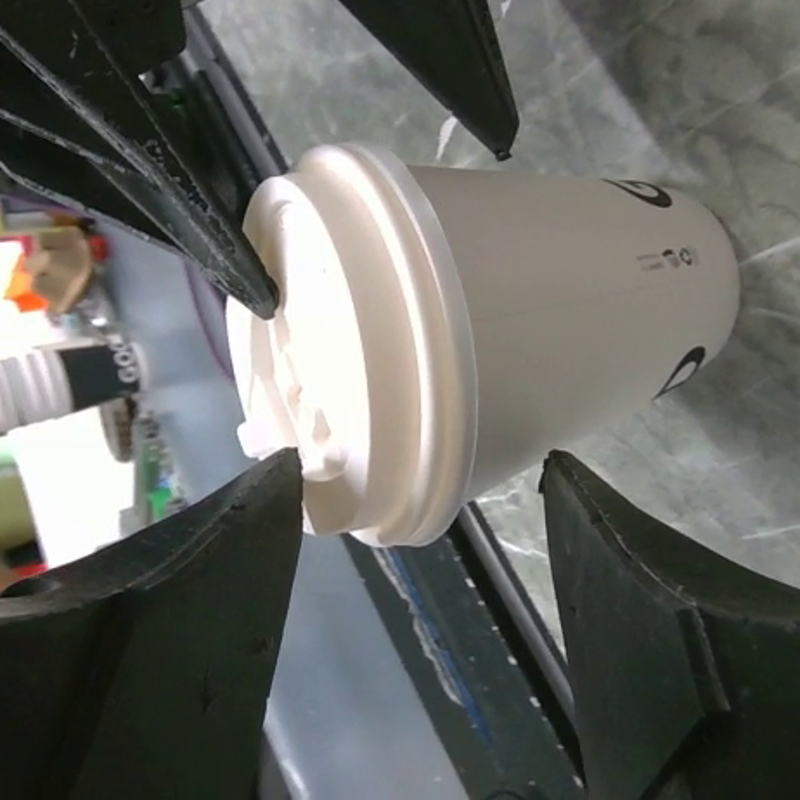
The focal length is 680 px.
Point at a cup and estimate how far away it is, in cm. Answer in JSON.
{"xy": [473, 319], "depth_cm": 12.5}
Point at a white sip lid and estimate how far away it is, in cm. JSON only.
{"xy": [357, 376], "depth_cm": 12.3}
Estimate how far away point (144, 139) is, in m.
0.132
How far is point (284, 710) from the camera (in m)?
0.676
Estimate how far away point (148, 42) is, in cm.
17.6
